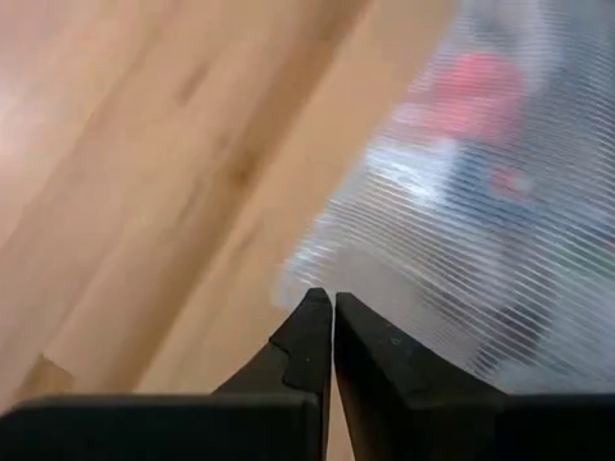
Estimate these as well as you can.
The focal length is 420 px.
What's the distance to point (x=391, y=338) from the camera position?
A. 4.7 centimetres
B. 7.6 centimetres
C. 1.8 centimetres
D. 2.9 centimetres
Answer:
B
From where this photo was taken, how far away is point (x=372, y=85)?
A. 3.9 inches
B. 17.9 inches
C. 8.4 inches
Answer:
C
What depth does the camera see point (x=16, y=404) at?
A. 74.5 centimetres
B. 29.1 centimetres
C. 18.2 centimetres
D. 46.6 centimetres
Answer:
C
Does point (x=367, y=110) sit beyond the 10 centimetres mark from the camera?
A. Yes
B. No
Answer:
A
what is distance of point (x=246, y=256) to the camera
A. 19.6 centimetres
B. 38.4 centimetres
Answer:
A
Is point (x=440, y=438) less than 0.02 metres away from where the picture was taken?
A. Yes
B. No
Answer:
B
